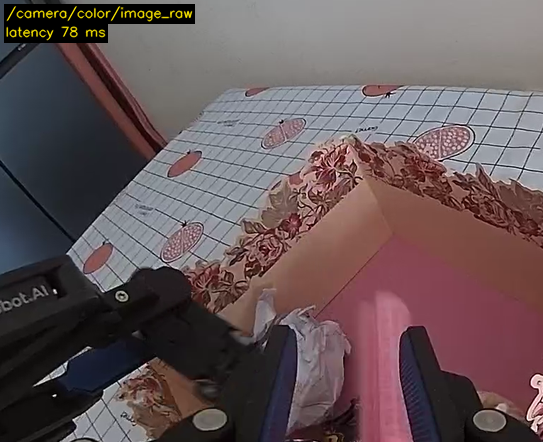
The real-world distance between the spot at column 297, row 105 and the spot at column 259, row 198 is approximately 20.4 centimeters.
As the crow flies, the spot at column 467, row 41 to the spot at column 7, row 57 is 131.3 centimeters.
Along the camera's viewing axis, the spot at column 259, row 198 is 54.1 centimeters out.
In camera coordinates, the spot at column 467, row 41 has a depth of 48.5 centimeters.
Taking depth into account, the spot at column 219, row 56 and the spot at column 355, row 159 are 68.0 centimeters apart.
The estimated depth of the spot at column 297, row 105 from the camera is 66.4 centimeters.
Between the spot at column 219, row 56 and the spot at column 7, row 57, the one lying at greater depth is the spot at column 7, row 57.
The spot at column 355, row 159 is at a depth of 32.8 centimeters.
